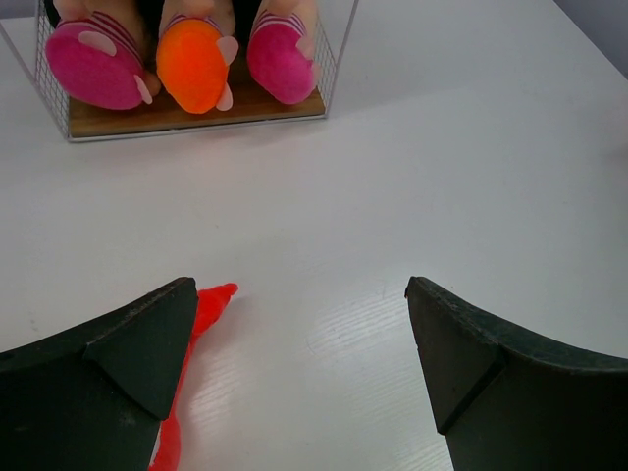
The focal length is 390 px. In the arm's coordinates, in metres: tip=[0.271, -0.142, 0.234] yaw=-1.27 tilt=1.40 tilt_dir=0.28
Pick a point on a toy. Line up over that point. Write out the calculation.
Toy: pixel (99, 44)
Spot straight below the gripper: (273, 378)
Error right in the image ≈ -0.175 m
Error up in the image ≈ 0.262 m
Image right, in the arm's axes = (cos(yaw), sin(yaw)) = (cos(-1.27), sin(-1.27)) = (0.296, -0.955)
Image up, in the arm's axes = (-sin(yaw), cos(yaw)) = (0.955, 0.296)
Move = error right × image right + error up × image up = -0.175 × (0.296, -0.955) + 0.262 × (0.955, 0.296) = (0.198, 0.245) m
Target = tip + move = (0.271, -0.142) + (0.198, 0.245) = (0.469, 0.103) m
Length of the move = √(0.198² + 0.245²) = 0.315 m
Lined up before moving (within 0.02 m)? 0.315 ≥ 0.02, so no
